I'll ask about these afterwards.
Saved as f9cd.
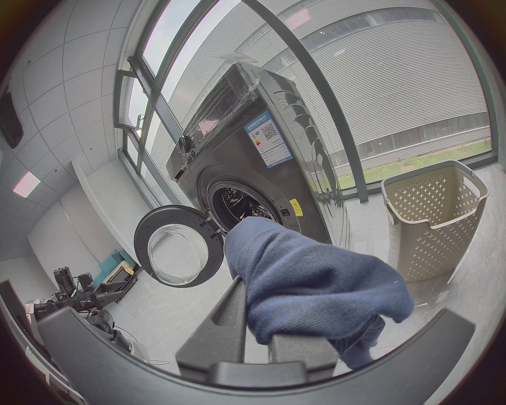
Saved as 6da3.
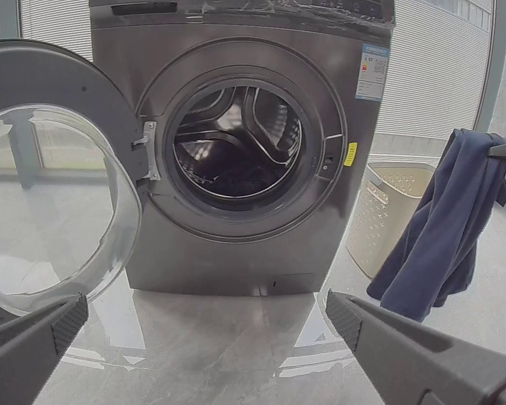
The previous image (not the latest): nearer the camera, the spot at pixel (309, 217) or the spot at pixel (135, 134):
the spot at pixel (309, 217)
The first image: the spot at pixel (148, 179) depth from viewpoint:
297.9 cm
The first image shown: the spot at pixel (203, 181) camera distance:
50.1 cm
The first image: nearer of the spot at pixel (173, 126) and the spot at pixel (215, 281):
the spot at pixel (215, 281)
